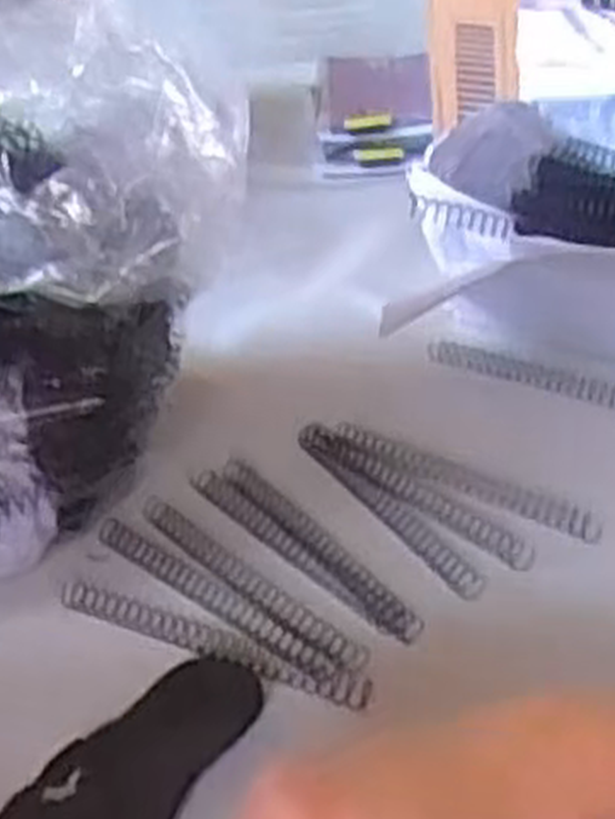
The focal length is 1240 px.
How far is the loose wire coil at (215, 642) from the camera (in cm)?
52.5
